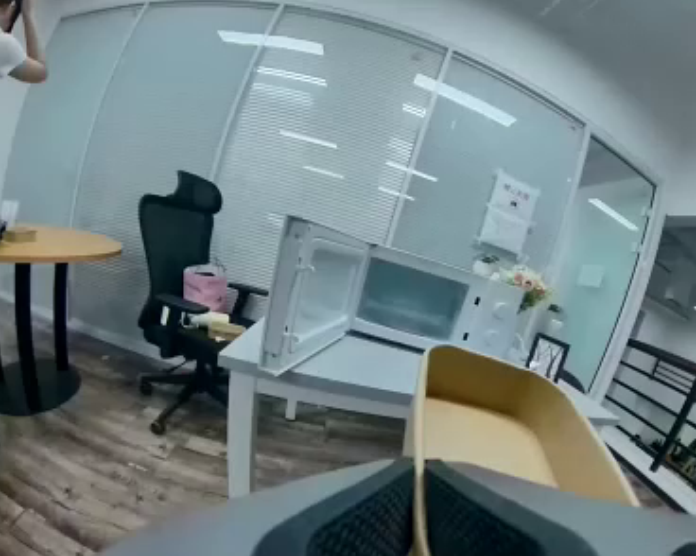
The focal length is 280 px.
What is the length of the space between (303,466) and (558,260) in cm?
199.0

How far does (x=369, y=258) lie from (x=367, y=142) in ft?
3.696

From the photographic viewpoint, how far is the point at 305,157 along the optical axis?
162.9 cm

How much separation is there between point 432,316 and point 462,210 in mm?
1118

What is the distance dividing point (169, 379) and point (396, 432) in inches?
51.22

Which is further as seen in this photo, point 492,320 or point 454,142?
point 454,142

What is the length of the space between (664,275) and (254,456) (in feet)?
12.901

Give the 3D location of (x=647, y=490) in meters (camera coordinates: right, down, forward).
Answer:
(2.001, 1.423, 0.925)

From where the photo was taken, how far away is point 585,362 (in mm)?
1758

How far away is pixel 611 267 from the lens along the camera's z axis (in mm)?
1686

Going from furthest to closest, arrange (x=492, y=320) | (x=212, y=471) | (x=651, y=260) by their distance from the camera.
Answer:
(x=651, y=260) → (x=212, y=471) → (x=492, y=320)

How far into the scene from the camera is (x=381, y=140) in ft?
5.280

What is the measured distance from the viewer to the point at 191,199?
4.485ft

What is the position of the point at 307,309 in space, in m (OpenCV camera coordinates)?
(-0.072, 0.054, 0.508)

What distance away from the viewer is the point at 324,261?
0.521 meters

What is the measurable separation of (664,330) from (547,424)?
146.86 inches

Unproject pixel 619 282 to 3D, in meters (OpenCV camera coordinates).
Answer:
(2.173, -0.046, 1.685)

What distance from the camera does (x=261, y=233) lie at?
1.678 metres

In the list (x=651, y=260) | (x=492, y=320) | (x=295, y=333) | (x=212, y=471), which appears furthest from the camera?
(x=651, y=260)

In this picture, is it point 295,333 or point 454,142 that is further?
point 454,142

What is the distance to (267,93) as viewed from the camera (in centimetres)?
159.8

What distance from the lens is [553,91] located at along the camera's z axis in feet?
4.983

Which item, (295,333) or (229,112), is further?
(229,112)
